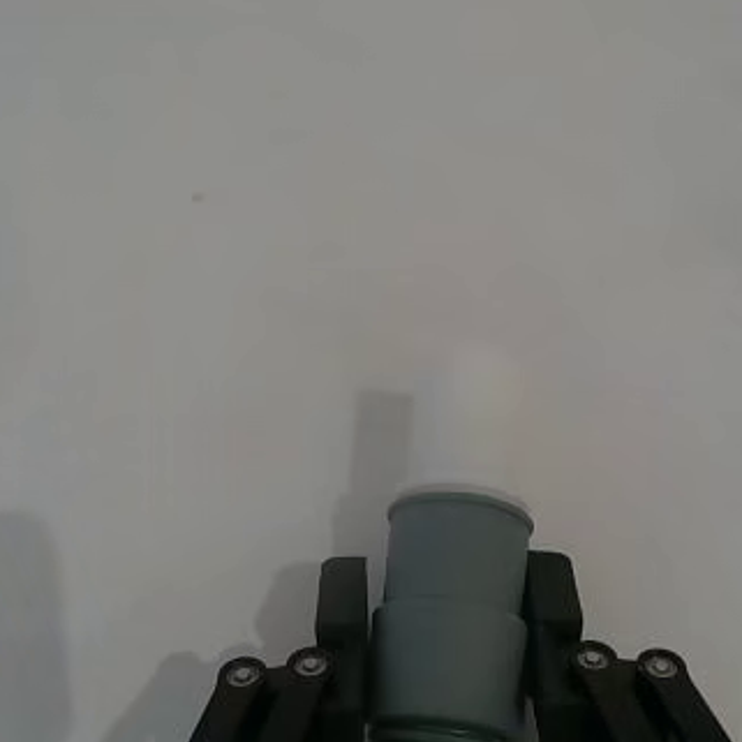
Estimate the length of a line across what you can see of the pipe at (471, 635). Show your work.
Actual size ≈ 2.6 cm
Opposite edges: (376, 630), (525, 639)
Apparent size = √((525 - 376)² + (639 - 630)²) = 149 px
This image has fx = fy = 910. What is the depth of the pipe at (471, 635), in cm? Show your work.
Depth = focal length × actual size / apparent size = 910 × 2.6 / 149 = 15.9 cm
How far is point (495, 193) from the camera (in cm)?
22.3
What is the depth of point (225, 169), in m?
0.223
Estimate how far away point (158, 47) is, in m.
0.238
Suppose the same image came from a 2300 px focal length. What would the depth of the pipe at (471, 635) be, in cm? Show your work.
Depth = focal length × actual size / apparent size = 2300 × 2.6 / 149 = 40.1 cm
